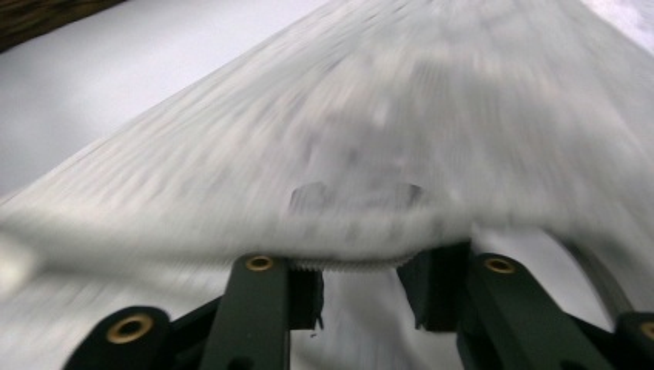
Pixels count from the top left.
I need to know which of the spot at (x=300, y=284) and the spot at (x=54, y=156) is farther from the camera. The spot at (x=54, y=156).
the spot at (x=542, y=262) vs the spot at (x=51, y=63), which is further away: The spot at (x=51, y=63).
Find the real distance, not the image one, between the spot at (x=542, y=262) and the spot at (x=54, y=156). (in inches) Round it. About 9 in.
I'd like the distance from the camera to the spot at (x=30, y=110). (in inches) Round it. About 8 in.
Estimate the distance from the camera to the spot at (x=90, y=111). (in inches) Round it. About 8 in.
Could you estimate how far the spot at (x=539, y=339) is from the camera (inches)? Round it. About 2 in.
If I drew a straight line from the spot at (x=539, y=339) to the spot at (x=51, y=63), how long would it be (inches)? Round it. About 11 in.
